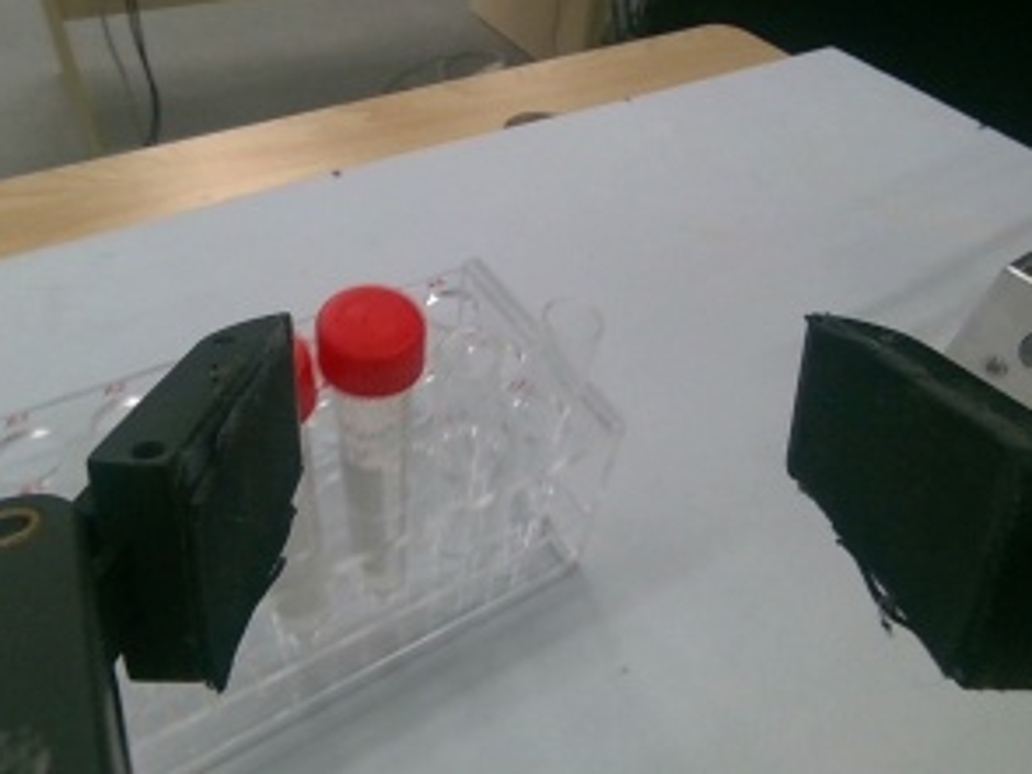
the red cap seen at (369, 327) grip opening: 1.9 centimeters.
